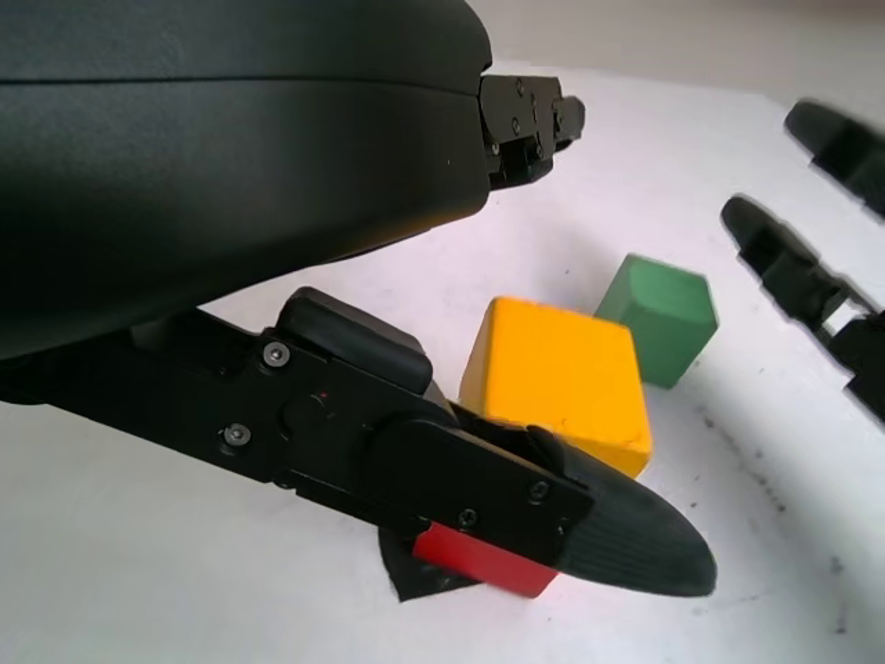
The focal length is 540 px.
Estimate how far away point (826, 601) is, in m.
0.233
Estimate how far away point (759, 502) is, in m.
0.263
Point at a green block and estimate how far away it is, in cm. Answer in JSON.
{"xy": [663, 314], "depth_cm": 27.0}
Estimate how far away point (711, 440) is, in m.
0.285
